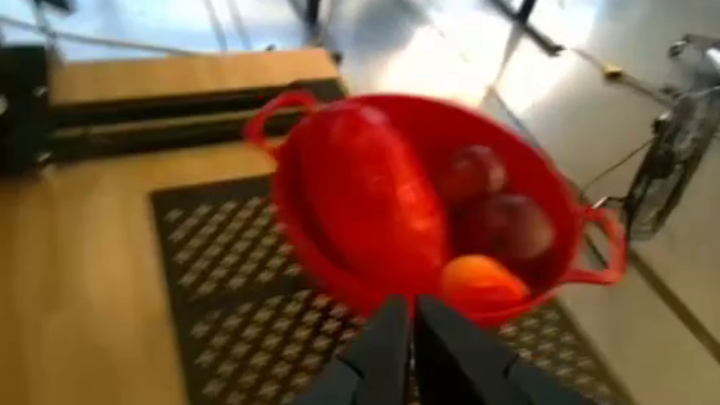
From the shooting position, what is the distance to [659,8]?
11.925 feet

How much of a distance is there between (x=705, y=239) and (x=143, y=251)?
2.097 m

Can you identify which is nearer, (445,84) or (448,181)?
(448,181)

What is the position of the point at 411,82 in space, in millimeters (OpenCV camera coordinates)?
(245, -557, 2339)

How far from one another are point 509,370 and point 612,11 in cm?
401.7

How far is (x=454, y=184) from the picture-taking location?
0.253m

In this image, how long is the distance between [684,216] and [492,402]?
229.4cm

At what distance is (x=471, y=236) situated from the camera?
23.4 cm

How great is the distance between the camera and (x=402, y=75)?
2370 millimetres

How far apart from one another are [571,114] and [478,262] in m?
2.399

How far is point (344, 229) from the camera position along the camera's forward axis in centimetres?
22.2

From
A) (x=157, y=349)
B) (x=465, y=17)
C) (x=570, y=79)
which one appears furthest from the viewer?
(x=465, y=17)

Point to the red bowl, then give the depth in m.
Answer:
[332, 279], 0.207 m

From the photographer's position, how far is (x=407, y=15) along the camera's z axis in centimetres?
283.0

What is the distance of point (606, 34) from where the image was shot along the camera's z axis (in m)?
3.117

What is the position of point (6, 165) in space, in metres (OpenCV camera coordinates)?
(-0.318, -0.033, 0.449)

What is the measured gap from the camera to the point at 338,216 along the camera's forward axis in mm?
223

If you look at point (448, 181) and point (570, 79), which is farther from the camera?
point (570, 79)
